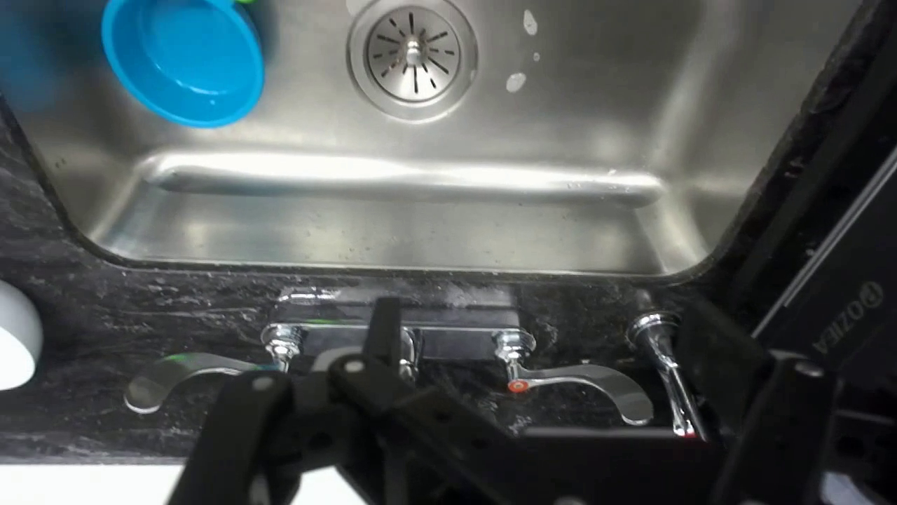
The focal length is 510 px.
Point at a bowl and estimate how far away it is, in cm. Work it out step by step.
Location: (185, 62)
Endpoints: (108, 64), (263, 64)
Apparent size = 263 - 108 = 155 px
Physical size ≈ 12.5 cm
Depth = focal length * physical size / apparent size = 510 * 12.5 / 155 = 41.1 cm
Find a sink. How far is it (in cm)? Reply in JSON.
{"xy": [435, 147], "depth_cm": 51.8}
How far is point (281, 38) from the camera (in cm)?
43.8
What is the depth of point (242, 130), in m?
0.496
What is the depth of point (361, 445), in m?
0.117
